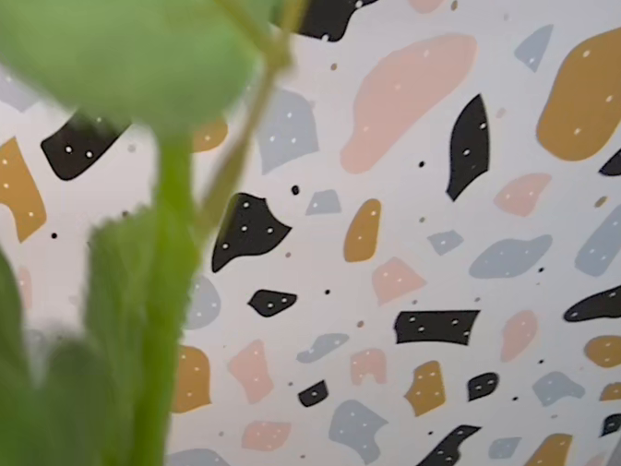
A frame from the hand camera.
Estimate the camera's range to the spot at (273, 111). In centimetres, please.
Roughly 31.0 cm from the viewpoint.
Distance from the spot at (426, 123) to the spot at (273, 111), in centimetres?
I get 8.0 cm.
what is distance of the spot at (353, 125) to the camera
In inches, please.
That's 13.0 in.
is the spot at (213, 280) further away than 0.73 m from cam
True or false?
False.
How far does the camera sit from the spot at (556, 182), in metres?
Depth: 0.391 m.
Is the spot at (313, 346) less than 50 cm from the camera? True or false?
True.
